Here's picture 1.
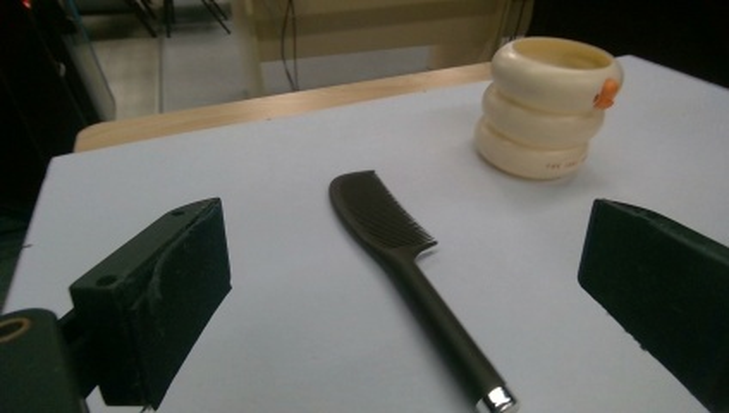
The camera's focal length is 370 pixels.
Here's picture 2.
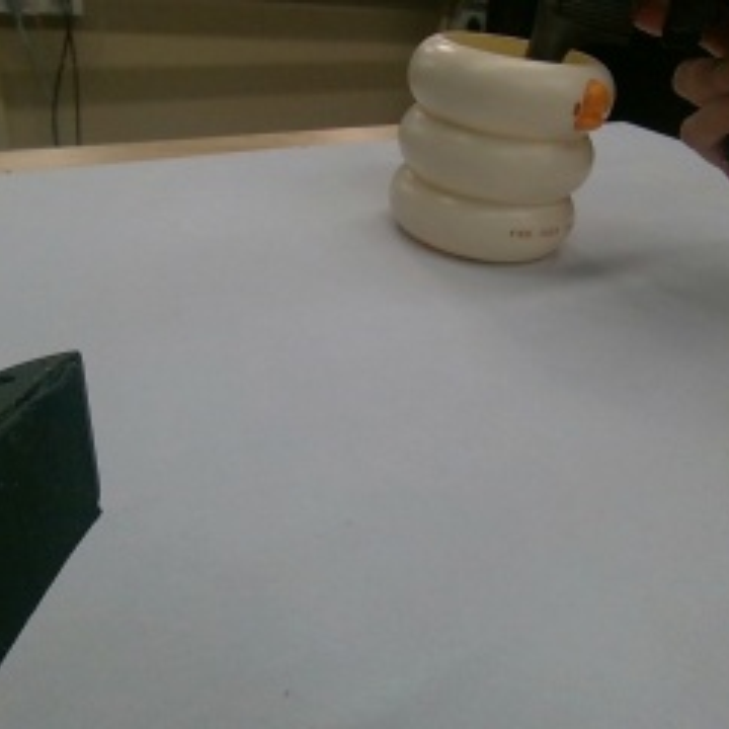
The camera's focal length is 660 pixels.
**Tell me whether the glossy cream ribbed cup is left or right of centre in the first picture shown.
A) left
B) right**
B

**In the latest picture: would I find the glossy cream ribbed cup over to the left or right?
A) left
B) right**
B

